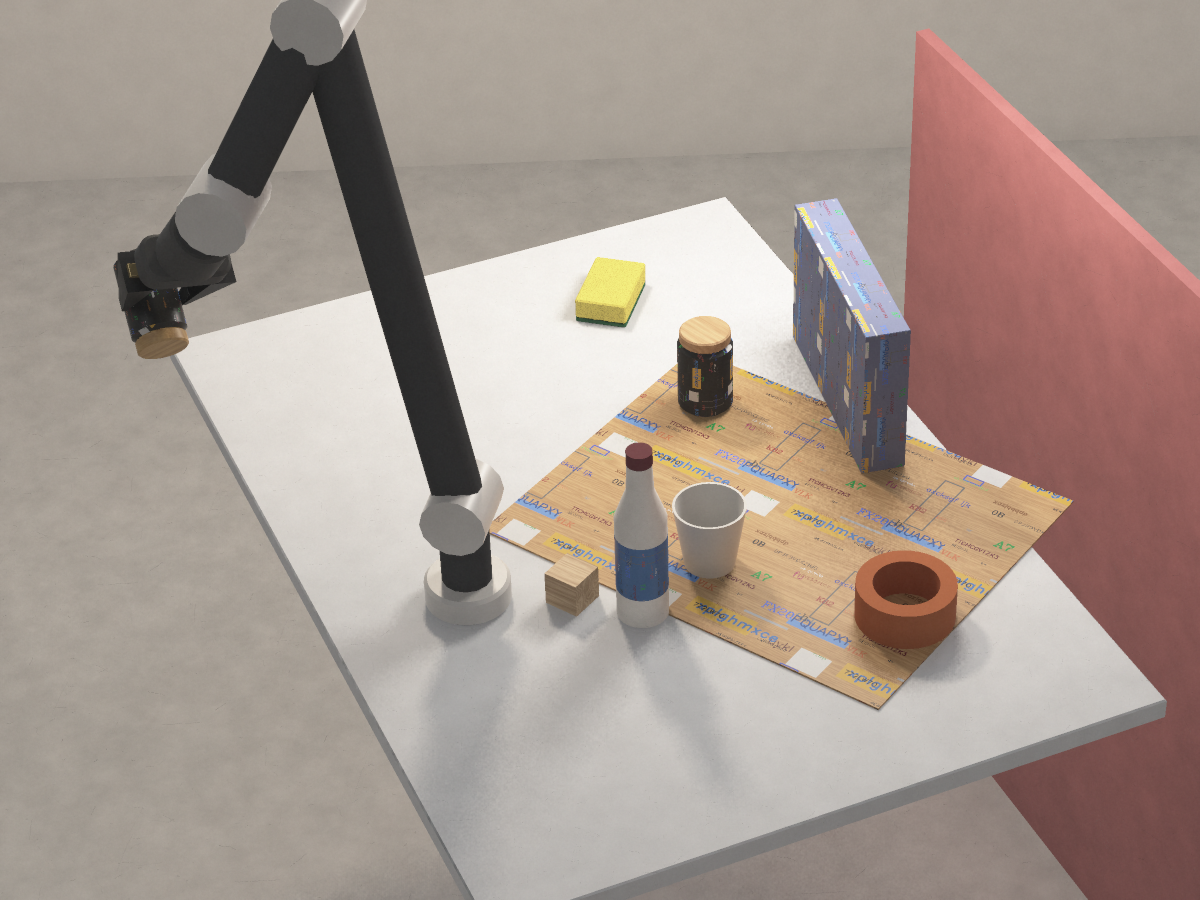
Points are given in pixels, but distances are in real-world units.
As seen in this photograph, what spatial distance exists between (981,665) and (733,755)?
1.021 ft

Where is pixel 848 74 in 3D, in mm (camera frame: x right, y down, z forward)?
(492, -744, 5743)

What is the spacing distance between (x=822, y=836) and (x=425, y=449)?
1393 millimetres

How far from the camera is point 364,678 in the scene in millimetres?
3234

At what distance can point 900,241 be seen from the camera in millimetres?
5581

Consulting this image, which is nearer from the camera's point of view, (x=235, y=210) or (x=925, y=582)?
(x=235, y=210)

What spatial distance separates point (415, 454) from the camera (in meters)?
3.553

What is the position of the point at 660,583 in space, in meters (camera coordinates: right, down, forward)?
(0.068, 0.150, 3.253)

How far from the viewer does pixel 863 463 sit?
137.17 inches

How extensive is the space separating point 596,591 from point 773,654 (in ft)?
0.736

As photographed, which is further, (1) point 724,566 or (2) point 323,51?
(1) point 724,566

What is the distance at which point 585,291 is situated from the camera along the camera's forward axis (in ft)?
12.336

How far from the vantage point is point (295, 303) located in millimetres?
5474

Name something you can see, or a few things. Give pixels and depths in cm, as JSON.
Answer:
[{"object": "jar", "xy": [705, 366], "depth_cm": 353.7}]

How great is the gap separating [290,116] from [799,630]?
84.1cm

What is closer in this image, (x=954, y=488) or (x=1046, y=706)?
(x=1046, y=706)

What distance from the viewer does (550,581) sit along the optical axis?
330.1 centimetres

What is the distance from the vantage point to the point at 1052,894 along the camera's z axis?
4.226 meters
